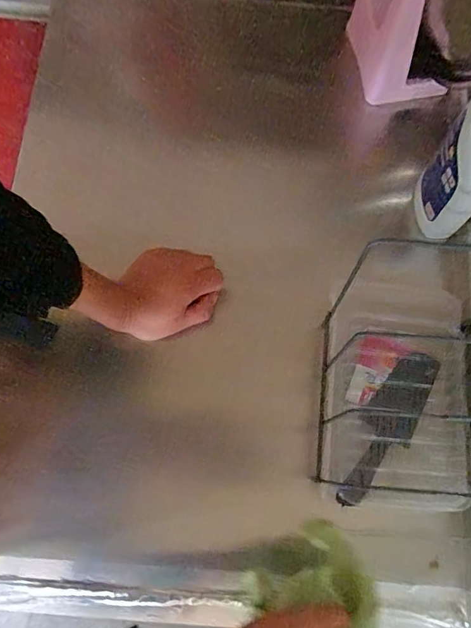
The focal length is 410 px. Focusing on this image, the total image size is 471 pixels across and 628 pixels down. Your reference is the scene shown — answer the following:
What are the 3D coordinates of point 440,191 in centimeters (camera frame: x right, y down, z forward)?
(21.6, -12.3, 42.5)

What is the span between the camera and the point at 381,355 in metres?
0.41

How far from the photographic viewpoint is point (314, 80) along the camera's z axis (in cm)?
64.0

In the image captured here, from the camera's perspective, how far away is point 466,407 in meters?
0.37

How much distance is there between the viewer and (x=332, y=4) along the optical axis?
1.708 ft

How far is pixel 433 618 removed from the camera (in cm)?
34.8

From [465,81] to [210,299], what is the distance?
379 millimetres

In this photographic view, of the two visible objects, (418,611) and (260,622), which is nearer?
(260,622)

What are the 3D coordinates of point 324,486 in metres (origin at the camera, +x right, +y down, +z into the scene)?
(0.089, 0.172, 0.377)

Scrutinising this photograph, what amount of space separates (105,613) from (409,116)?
0.68 meters

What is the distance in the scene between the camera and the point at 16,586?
378mm

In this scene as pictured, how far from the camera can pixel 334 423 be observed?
0.39 m

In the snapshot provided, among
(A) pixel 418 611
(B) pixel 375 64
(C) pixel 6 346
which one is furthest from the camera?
(B) pixel 375 64

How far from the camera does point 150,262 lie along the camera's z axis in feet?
1.45

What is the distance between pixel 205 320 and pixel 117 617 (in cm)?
30.3

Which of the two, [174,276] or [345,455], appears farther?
[174,276]

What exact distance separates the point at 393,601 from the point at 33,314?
432 mm

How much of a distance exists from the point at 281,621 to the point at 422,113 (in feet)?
1.95

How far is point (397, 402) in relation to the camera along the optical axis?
0.40 m

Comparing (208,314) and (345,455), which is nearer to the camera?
(345,455)

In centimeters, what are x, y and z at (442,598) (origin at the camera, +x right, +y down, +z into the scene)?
(20.4, 28.2, 35.4)

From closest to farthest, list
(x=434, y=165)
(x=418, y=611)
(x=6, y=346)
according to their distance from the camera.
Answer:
(x=418, y=611), (x=434, y=165), (x=6, y=346)

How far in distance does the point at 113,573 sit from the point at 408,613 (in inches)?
11.55
